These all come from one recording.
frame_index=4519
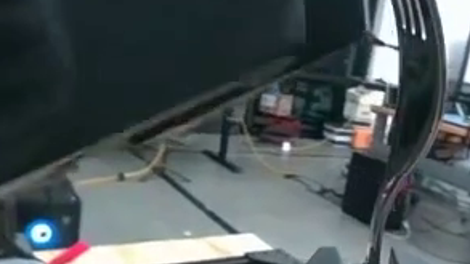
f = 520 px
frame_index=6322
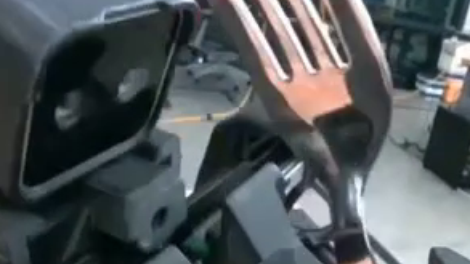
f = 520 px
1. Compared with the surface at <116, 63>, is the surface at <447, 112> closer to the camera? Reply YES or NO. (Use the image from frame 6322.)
NO.
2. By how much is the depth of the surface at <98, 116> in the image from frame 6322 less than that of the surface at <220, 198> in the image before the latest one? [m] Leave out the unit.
3.64
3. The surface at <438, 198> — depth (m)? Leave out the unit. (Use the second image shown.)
3.16
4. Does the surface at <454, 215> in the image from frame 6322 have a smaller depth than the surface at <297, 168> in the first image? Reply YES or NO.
YES.
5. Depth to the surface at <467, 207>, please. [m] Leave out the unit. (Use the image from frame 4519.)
3.43
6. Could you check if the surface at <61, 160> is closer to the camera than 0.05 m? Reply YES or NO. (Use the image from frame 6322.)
NO.
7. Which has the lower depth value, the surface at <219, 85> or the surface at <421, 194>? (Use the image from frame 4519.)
surface at <219, 85>
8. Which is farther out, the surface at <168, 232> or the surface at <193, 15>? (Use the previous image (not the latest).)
surface at <168, 232>
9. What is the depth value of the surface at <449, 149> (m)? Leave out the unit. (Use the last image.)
3.44
